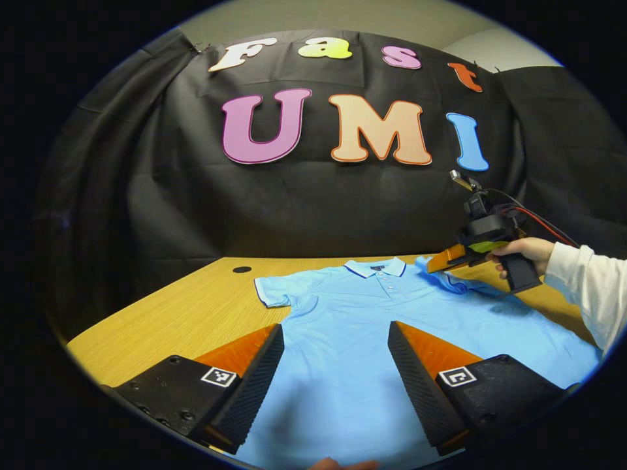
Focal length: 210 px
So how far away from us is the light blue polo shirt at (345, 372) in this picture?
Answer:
Around 16.2 cm.
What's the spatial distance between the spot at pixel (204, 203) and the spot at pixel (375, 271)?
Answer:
That's roughly 57.5 cm.
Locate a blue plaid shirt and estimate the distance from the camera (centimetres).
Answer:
This photo doesn't show any blue plaid shirt.
